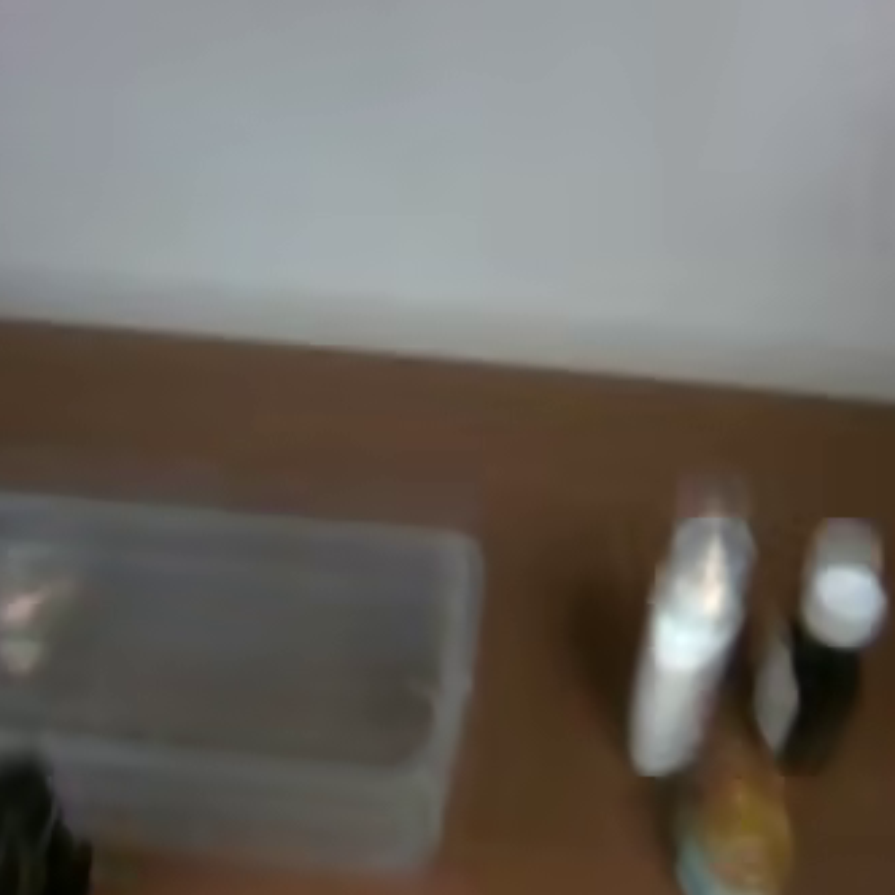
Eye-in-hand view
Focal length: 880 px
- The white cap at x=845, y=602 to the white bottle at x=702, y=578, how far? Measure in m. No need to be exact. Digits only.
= 0.07
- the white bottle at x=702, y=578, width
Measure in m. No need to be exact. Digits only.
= 0.04
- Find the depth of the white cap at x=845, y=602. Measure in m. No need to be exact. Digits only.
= 0.37
